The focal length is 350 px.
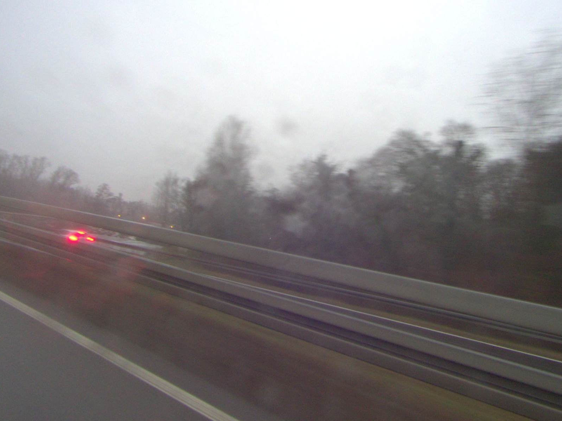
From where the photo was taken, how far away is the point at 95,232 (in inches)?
234

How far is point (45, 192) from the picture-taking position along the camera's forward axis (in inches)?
698

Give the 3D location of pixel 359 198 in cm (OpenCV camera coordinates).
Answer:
(1017, -155, 4444)

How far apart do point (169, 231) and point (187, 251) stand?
26129 millimetres

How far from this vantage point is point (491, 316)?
1635 centimetres

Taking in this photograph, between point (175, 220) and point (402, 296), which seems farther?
point (175, 220)

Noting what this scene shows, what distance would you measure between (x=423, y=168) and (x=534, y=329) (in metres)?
41.0

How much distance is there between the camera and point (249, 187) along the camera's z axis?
52.5 m

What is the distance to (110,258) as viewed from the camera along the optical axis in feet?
16.1

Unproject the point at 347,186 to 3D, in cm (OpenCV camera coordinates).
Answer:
(846, -294, 4353)

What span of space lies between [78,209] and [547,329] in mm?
18883

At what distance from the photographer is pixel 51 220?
22.0ft

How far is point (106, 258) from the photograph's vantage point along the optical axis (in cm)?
499

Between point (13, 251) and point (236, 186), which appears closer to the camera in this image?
point (13, 251)

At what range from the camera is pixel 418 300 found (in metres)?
19.1

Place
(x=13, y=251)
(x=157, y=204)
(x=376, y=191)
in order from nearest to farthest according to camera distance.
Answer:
(x=13, y=251) < (x=157, y=204) < (x=376, y=191)

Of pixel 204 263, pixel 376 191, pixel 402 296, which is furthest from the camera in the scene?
pixel 376 191

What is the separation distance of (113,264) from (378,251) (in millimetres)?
22767

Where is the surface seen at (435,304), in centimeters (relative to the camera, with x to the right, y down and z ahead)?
(826, 483, 1797)

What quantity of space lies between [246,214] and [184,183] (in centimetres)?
1980

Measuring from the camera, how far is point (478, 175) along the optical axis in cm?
3357

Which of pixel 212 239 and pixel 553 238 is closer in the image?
pixel 212 239

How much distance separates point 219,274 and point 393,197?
2496 centimetres
